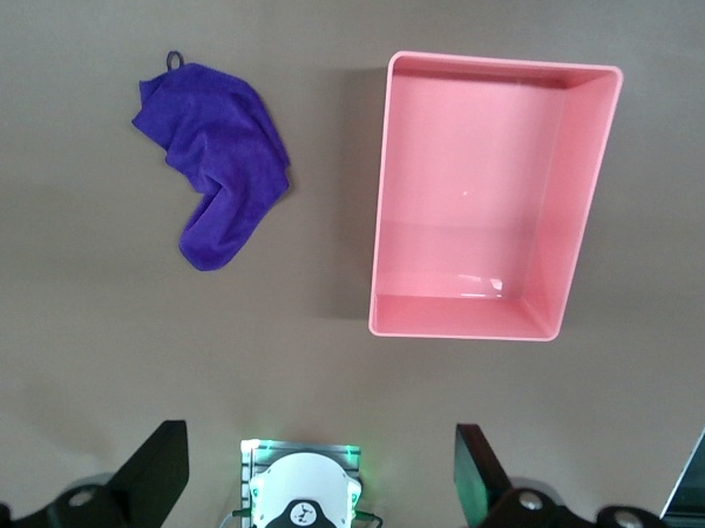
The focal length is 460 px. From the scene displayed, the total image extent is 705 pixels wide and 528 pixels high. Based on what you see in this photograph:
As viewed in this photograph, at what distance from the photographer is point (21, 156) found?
0.568m

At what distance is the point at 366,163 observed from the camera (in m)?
0.581

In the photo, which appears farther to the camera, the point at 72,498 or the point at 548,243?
the point at 548,243

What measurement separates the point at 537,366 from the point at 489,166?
0.327 metres

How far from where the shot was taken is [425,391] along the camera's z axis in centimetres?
71.1

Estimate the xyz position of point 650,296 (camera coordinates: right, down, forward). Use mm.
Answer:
(438, 47, 658)

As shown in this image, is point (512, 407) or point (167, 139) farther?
point (512, 407)

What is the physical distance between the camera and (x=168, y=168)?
580mm

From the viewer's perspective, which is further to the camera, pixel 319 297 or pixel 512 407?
pixel 512 407

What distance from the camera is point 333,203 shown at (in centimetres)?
59.9

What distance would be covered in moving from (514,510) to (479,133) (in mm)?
530

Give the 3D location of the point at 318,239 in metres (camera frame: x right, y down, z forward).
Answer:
(-0.046, -0.033, 0.617)

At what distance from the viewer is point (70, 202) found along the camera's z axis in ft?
1.938

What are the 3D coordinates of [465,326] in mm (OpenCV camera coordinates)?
(144, 80, 579)

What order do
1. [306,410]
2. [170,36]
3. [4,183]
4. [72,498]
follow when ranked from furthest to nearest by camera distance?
[306,410] > [4,183] > [170,36] > [72,498]

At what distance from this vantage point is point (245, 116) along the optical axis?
0.543m

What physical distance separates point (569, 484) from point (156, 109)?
87.7cm

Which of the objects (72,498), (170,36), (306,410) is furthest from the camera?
(306,410)

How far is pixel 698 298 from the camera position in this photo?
26.02 inches

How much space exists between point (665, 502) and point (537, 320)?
0.530 m

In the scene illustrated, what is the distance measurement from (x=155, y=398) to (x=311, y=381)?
0.805ft

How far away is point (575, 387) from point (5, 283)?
2.818ft

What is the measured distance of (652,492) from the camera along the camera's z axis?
80.1cm
